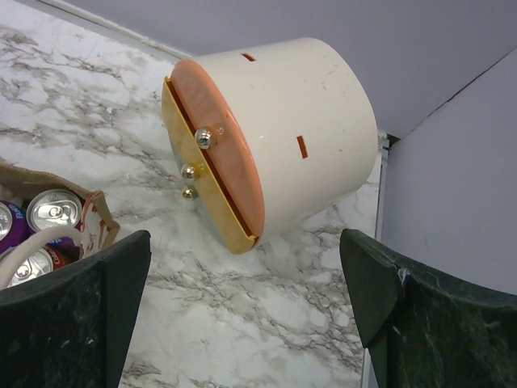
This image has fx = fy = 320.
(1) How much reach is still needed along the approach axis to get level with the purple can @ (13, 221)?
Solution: 11.1 cm.
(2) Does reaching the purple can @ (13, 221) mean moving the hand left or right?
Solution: Left.
